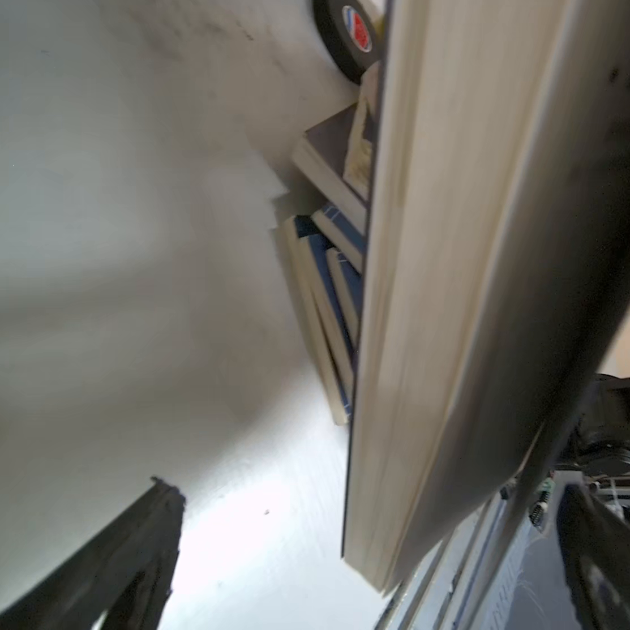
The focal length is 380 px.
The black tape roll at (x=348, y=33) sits 15 in from the gripper's fingertips.
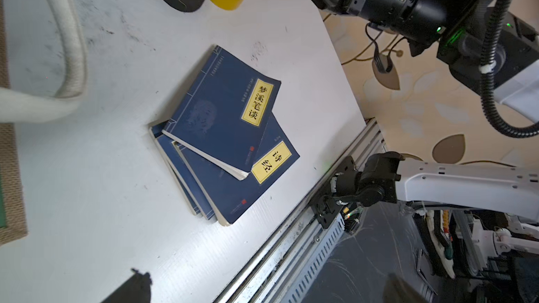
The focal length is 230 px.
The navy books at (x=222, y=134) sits 10 in from the gripper's fingertips.
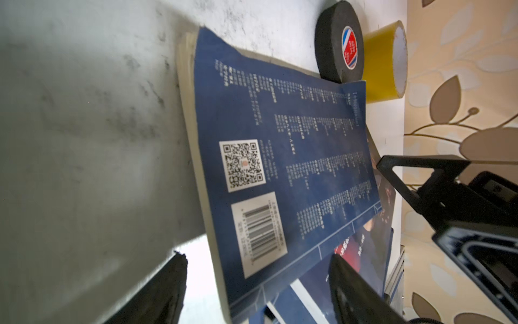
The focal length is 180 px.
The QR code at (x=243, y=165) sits 2 in from the gripper's fingertips.
